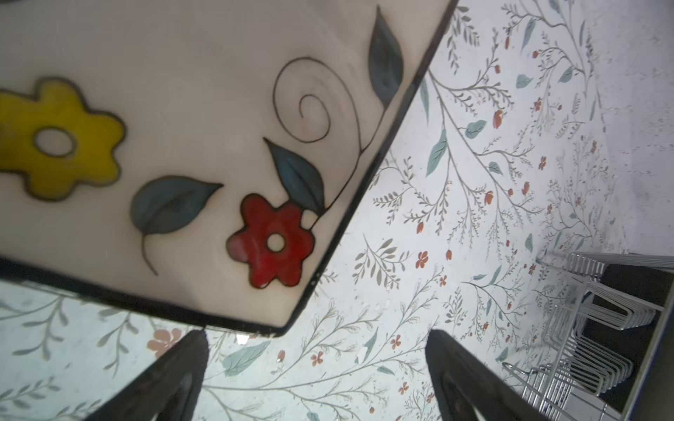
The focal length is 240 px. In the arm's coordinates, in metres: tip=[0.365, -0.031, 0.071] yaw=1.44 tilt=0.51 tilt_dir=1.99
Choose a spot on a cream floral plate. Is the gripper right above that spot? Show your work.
Cream floral plate: at (183, 146)
Spot straight below the gripper: (292, 307)
Error right in the image ≈ -0.040 m
Error up in the image ≈ 0.073 m
Image right, in the arm's axes = (cos(yaw), sin(yaw)) = (cos(1.44), sin(1.44)) = (0.130, 0.991)
Image up, in the arm's axes = (-sin(yaw), cos(yaw)) = (-0.991, 0.130)
Move = error right * image right + error up * image up = -0.040 * (0.130, 0.991) + 0.073 * (-0.991, 0.130) = (-0.078, -0.030) m
New position = tip + move = (0.365, -0.031) + (-0.078, -0.030) = (0.287, -0.061) m
Distance to move = sqrt((-0.078)^2 + (-0.030)^2) = 0.084 m
Lined up (within 0.02 m)? 0.084 >= 0.02, so no
